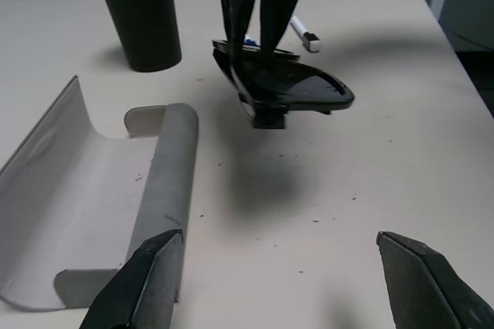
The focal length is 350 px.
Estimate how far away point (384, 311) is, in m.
0.157
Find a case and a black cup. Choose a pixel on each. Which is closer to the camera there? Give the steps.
Case: at (69, 211), depth ≈ 21.7 cm
Black cup: at (144, 27), depth ≈ 34.5 cm
Compare the depths: 21.7 < 34.5
Answer: case
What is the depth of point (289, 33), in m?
0.430
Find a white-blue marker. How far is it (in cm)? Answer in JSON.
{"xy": [303, 31], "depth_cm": 40.4}
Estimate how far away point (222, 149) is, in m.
0.258
